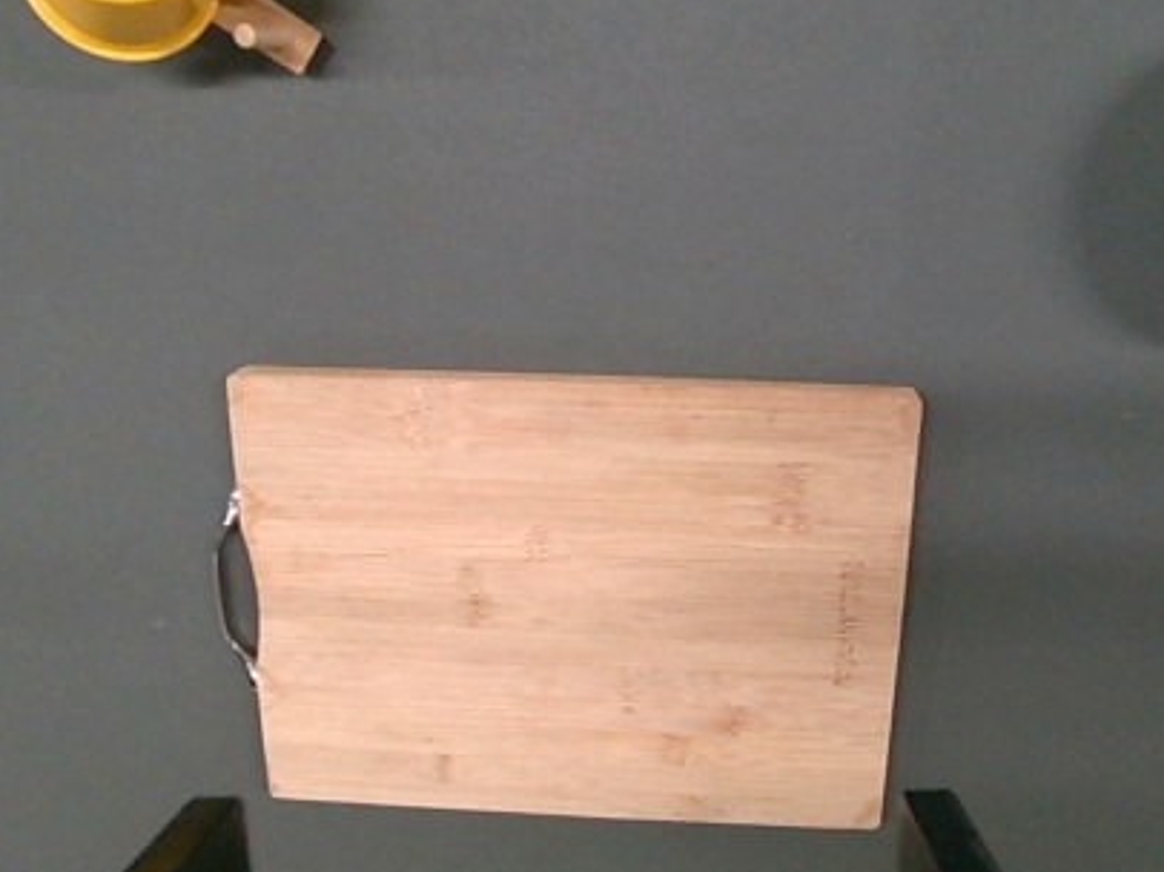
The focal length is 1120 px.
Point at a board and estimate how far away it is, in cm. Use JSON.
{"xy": [554, 592], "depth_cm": 55.4}
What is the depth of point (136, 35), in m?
0.431
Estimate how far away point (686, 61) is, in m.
0.488
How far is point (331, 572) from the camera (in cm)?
55.9
